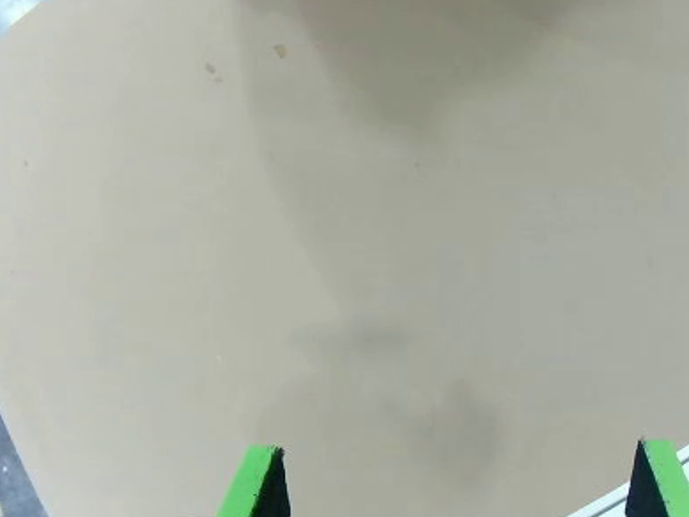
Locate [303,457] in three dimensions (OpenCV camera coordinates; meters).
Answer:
(-0.030, 0.146, 0.454)

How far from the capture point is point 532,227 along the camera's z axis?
1.415 feet

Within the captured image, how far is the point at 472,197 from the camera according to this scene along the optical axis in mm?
441

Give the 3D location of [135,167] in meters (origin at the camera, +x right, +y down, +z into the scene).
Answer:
(-0.168, -0.073, 0.492)

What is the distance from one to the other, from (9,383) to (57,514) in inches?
4.86

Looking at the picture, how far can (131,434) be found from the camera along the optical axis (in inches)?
18.99

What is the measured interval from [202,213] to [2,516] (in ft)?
4.896

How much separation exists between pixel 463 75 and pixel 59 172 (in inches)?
13.43

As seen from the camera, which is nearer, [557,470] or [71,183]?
[557,470]

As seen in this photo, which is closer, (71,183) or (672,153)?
(672,153)

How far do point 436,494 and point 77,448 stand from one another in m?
0.297

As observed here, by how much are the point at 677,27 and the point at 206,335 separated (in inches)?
16.86

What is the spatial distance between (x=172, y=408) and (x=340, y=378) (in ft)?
0.448

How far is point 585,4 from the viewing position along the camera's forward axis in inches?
16.92

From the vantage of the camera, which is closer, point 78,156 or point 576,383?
point 576,383

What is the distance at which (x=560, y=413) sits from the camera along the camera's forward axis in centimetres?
42.1

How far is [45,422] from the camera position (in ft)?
1.638

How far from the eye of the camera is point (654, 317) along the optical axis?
1.349 feet

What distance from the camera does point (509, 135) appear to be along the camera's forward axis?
43.7 cm

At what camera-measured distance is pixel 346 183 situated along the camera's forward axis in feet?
1.504

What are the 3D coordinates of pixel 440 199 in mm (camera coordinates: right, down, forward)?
(67, -42, 445)
